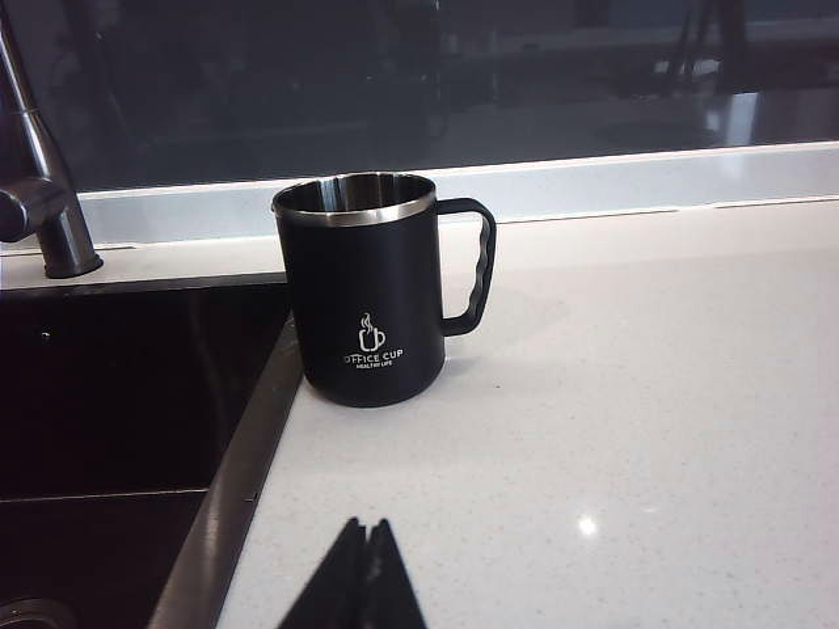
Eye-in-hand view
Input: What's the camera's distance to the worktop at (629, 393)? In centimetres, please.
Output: 32.0 centimetres
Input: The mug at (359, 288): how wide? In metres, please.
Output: 0.116 metres
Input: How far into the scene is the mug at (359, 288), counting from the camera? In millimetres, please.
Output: 289 millimetres
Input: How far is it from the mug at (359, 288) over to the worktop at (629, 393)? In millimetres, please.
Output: 155 millimetres
